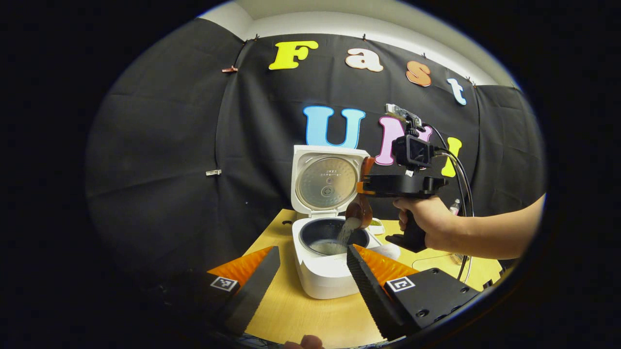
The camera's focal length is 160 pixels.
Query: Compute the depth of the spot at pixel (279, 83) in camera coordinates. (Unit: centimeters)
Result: 71.3
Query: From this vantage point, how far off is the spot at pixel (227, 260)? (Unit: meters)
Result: 0.859
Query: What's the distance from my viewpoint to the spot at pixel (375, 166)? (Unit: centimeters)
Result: 79.1
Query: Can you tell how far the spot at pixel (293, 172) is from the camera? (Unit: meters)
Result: 0.424
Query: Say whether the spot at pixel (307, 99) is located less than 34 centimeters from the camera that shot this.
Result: No
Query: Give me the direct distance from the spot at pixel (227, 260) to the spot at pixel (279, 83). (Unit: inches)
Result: 53.6
